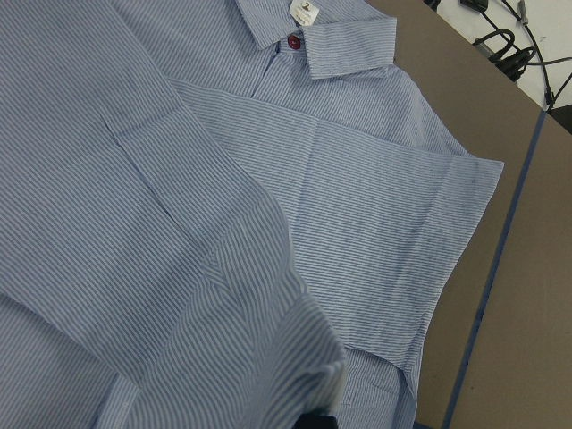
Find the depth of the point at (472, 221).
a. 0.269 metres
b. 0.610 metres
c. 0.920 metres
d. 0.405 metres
d.
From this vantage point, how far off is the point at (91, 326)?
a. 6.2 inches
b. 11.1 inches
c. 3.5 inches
b.
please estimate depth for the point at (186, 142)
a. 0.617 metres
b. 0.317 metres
b.
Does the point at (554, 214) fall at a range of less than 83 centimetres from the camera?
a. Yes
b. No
a.
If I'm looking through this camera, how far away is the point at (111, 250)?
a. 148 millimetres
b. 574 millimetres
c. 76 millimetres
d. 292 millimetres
d.
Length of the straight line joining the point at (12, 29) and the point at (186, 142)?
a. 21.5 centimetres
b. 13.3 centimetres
b.
